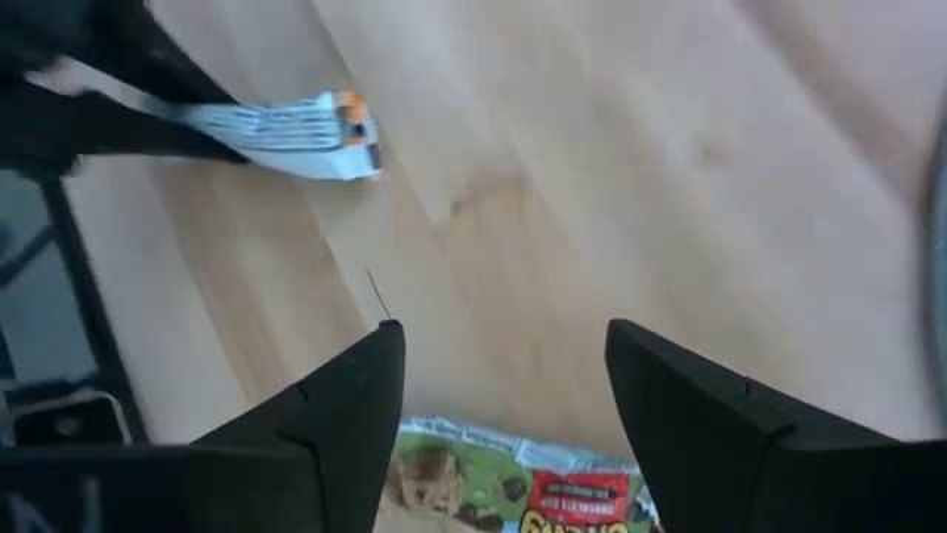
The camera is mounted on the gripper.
gripper approach offset of the red-marked chocolate-chip wrapper near (x=503, y=489): 1.0 inches
fingertip line-up move for the red-marked chocolate-chip wrapper near (x=503, y=489): 0.0 inches to the left and 2.6 inches down
